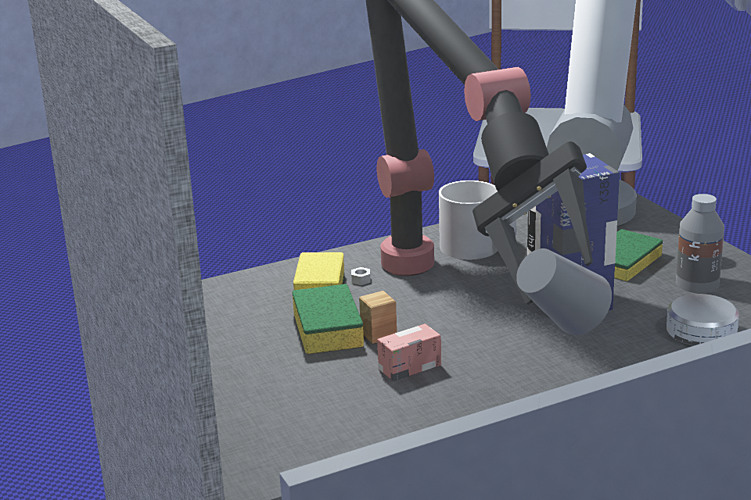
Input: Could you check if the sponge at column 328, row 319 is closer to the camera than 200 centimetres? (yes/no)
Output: Yes
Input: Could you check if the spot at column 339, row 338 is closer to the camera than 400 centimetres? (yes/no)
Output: Yes
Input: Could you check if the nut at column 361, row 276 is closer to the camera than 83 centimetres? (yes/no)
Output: No
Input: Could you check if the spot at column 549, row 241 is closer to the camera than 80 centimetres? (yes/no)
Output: No
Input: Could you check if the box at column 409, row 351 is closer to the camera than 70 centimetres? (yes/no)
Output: No
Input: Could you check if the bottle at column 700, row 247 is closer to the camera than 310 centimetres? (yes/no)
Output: Yes
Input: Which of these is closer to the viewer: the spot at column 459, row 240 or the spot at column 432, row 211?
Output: The spot at column 459, row 240
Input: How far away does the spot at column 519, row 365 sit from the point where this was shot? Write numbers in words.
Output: One hundred fifty centimetres
